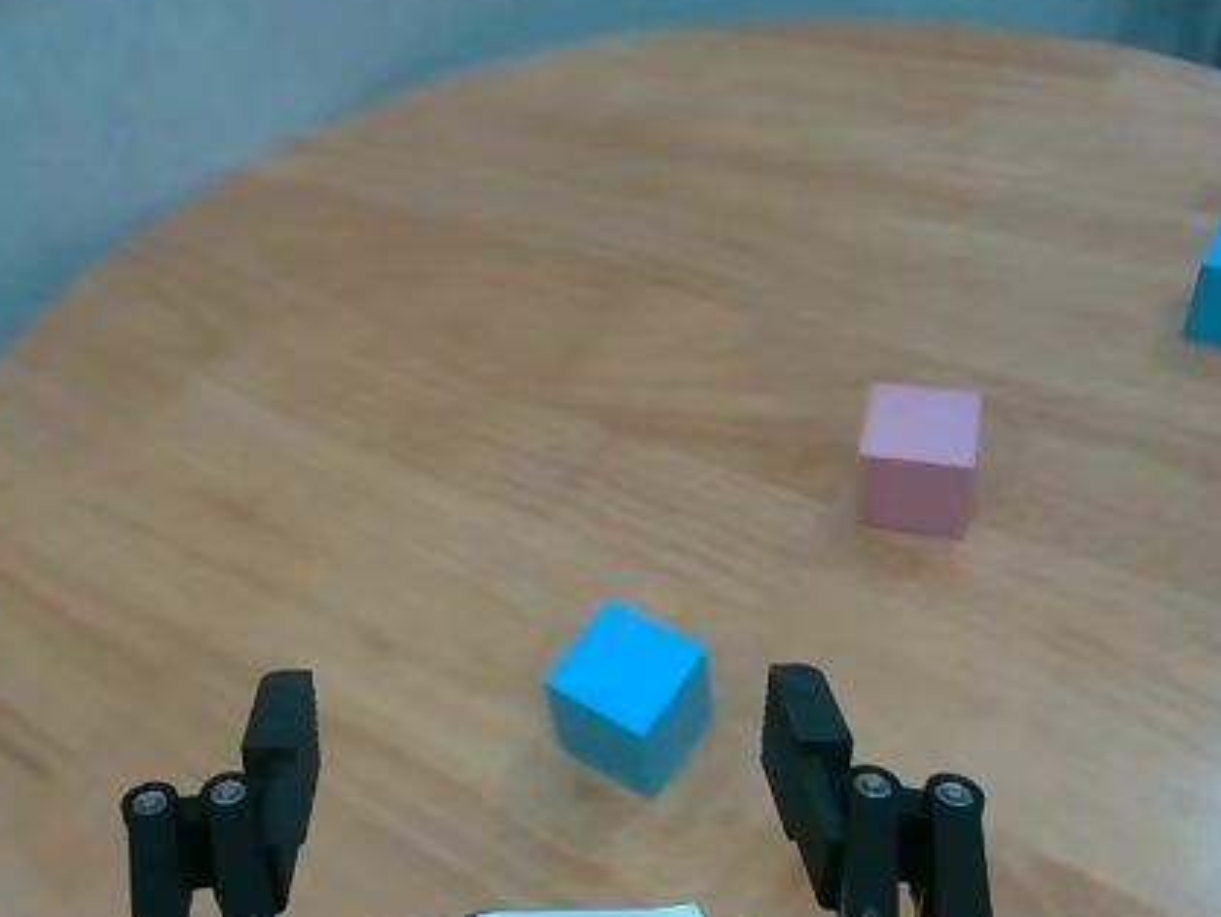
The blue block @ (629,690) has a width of 4.0 cm.
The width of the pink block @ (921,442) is 2.9 cm.
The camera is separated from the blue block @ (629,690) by 27.5 cm.
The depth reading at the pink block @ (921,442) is 31.6 cm.
